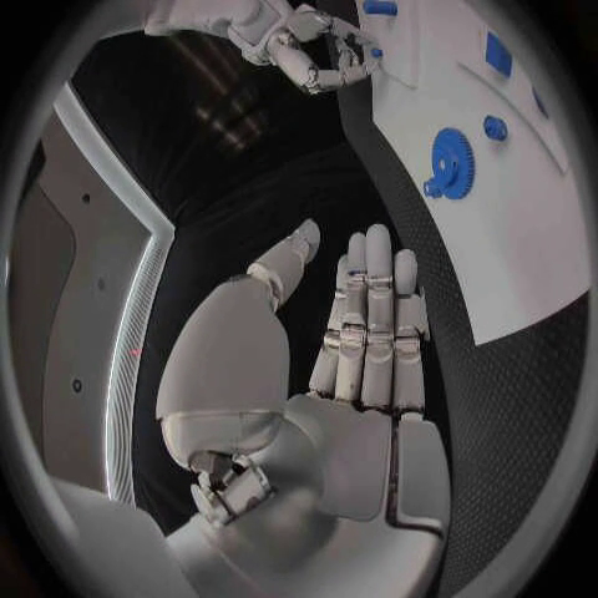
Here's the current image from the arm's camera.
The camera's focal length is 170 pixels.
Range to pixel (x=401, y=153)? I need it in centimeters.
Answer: Depth: 21.3 cm.
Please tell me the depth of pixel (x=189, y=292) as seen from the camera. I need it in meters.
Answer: I'd estimate 1.156 m.
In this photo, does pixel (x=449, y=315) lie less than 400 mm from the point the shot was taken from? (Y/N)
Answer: Y
